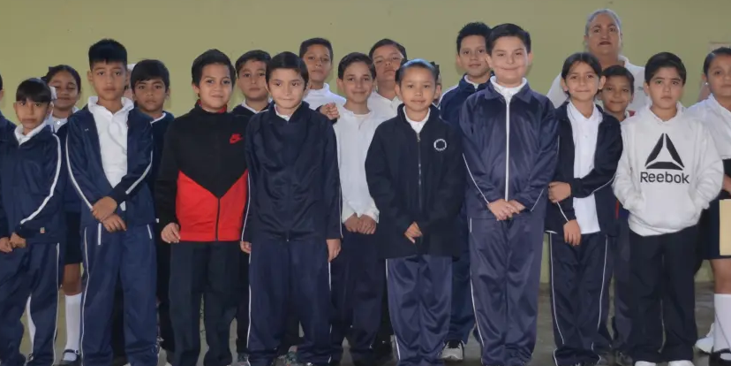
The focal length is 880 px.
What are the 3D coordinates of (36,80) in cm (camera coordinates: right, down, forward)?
(-171, -53, 464)

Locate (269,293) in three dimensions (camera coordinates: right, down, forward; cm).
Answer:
(-46, 53, 427)

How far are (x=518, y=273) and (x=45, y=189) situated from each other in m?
2.41

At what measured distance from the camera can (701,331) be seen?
5621 millimetres

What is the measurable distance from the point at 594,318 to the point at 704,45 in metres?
4.36

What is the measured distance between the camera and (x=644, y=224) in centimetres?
440

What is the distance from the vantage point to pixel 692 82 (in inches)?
309

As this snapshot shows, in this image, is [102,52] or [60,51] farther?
[60,51]

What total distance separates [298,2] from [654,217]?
440 cm

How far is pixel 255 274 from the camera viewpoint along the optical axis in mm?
4255

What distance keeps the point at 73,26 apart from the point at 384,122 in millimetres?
4506

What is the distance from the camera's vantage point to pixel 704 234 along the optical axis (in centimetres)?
461

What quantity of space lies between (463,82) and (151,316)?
211 cm

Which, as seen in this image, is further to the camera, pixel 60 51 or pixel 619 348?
pixel 60 51

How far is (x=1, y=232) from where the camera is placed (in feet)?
15.8

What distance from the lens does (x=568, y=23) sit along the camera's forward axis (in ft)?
25.7

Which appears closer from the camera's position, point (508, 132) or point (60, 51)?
point (508, 132)

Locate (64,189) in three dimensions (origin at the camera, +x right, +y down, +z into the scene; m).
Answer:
(-1.56, 0.03, 4.61)

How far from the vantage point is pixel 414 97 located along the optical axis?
168 inches

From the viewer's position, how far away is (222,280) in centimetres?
431

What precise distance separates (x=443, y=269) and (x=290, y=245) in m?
0.76
